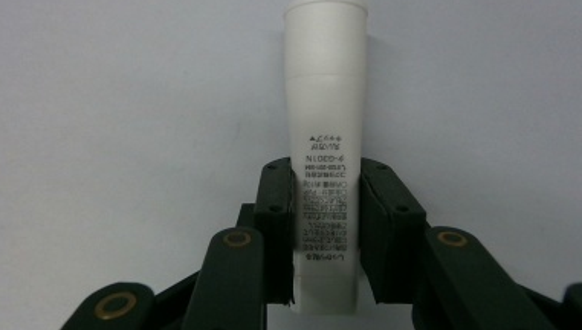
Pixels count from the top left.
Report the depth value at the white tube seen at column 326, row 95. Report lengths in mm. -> 75
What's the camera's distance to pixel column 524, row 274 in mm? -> 106
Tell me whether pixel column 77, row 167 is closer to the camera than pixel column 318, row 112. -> Nope.
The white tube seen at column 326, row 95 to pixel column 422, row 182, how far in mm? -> 54
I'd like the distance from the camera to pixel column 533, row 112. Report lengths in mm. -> 103
